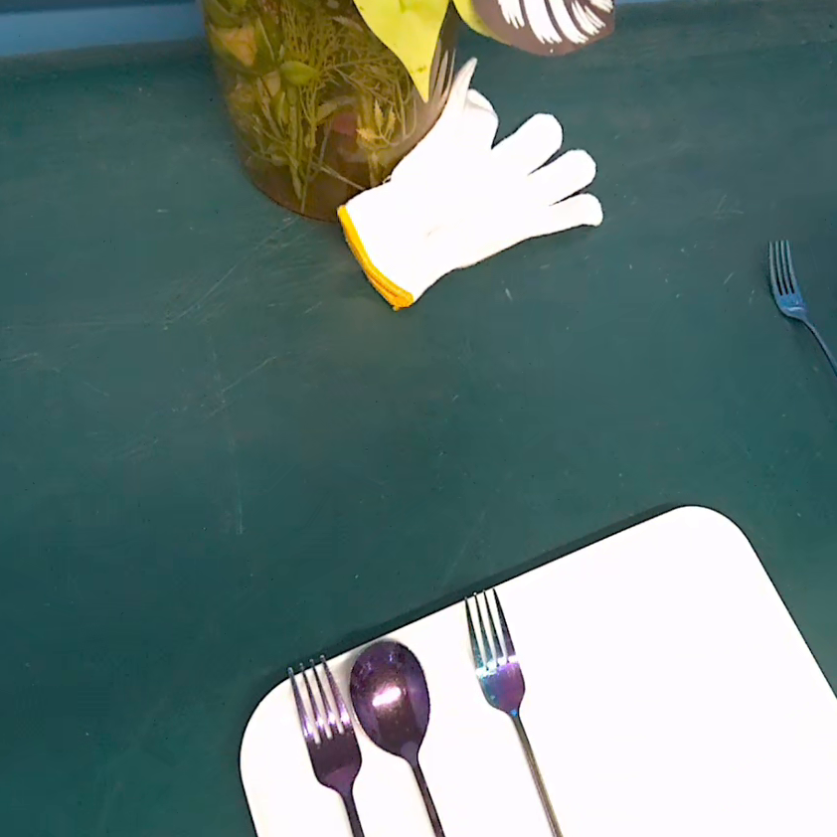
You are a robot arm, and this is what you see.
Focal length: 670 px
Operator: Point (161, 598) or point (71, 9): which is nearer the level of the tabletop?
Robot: point (161, 598)
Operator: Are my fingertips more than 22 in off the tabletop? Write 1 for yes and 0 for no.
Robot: 0
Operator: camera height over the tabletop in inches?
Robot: 14.4 in
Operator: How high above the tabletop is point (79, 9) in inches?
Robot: 0.9 in
